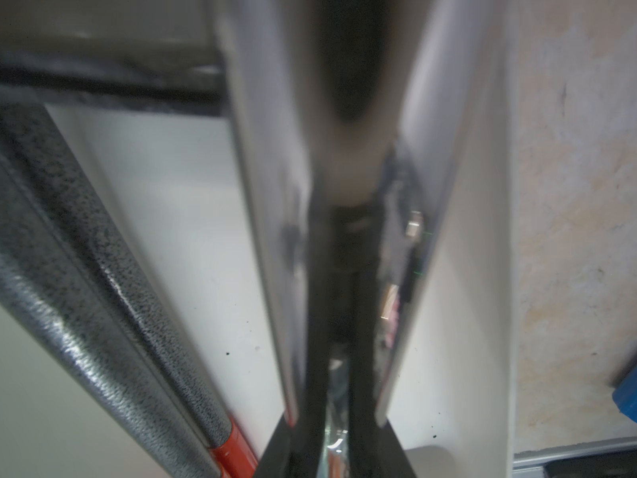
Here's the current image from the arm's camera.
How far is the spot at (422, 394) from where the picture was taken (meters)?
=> Roughly 0.19 m
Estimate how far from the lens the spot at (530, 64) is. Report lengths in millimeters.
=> Roughly 99 mm
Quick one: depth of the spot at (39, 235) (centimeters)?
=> Roughly 10 cm
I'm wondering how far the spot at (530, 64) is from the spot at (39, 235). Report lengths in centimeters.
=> Roughly 19 cm
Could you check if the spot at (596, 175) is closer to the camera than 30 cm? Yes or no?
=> Yes
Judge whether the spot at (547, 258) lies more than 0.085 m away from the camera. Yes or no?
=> Yes
